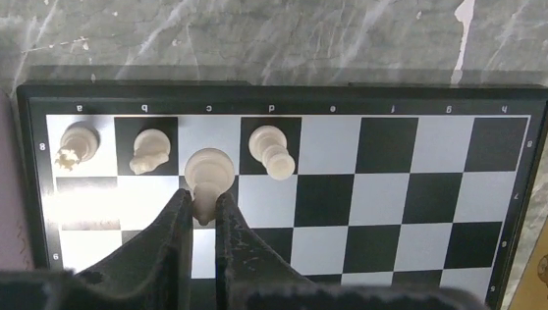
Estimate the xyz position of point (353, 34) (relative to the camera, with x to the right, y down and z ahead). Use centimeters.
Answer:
(4.1, -6.4, 22.9)

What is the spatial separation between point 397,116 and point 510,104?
0.06m

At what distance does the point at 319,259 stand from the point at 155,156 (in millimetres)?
117

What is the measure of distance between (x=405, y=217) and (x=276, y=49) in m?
0.12

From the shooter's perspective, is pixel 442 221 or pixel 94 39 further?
pixel 442 221

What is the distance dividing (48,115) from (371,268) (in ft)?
0.65

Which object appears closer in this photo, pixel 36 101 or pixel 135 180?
pixel 36 101

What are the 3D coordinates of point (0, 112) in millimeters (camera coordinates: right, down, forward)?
(-134, -21, 192)

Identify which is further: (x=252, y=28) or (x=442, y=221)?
(x=442, y=221)

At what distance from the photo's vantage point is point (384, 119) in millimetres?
229

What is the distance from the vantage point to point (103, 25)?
0.664ft

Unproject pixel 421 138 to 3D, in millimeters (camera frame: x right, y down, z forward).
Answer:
(78, -9, 237)

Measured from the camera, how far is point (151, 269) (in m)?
0.08

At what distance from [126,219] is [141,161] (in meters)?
0.05

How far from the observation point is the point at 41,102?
193 mm

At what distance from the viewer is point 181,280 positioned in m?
0.08

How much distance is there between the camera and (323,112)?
0.727ft

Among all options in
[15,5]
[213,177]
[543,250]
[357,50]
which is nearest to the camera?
[213,177]

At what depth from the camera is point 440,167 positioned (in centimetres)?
24.5

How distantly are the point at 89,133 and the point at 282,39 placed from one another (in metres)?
0.11

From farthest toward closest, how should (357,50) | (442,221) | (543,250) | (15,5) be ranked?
(543,250), (442,221), (357,50), (15,5)

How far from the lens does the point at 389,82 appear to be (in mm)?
241

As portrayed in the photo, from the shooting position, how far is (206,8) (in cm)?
21.0
